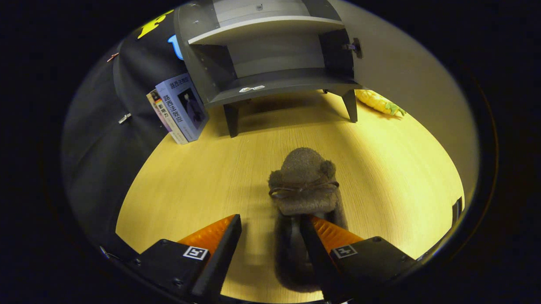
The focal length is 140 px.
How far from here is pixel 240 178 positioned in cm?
24.6

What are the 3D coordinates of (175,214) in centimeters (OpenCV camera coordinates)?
(-17.9, 13.2, 20.2)

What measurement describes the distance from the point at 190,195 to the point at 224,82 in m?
0.34

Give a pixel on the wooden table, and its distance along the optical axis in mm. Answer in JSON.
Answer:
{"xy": [198, 180], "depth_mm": 263}

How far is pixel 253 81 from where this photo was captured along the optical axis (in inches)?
13.38

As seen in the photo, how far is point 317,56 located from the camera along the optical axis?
0.40m

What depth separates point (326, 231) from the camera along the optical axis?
0.10 metres

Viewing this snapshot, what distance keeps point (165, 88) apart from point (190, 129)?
16.4cm

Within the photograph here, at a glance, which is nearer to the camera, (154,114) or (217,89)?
(217,89)

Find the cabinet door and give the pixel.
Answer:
(402, 75)

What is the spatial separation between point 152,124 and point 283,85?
0.77 metres

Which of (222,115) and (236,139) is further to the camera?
(222,115)

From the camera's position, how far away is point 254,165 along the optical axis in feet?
0.87

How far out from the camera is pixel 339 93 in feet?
0.90

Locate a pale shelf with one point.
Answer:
(267, 29)

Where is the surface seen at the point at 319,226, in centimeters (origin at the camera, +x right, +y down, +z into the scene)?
(4.4, 7.6, 10.6)

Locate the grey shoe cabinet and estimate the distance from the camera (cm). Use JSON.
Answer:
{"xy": [267, 57], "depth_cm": 41.3}

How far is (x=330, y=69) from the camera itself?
1.186 ft

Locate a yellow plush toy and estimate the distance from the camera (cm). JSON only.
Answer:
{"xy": [379, 103], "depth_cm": 29.8}

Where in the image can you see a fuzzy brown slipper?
[304,184]

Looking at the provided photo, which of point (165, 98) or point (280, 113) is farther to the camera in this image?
point (280, 113)

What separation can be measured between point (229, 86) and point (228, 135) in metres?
0.17

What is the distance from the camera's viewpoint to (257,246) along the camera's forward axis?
144 millimetres
